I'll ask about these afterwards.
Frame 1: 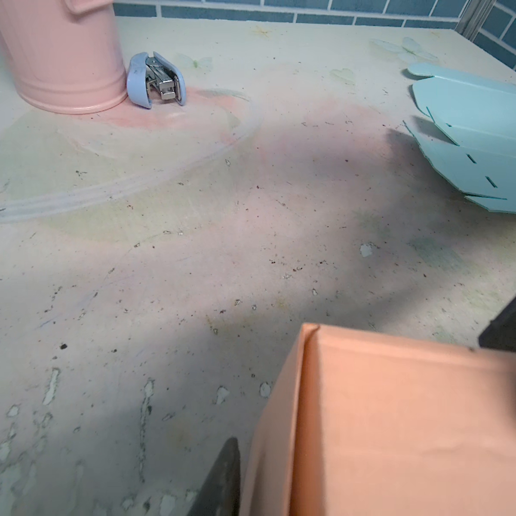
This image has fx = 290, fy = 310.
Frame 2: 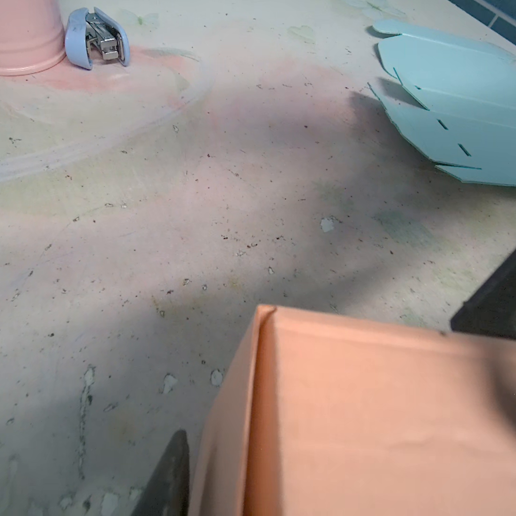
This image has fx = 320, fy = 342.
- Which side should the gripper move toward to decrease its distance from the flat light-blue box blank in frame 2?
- right
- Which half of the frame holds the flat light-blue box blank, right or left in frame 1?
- right
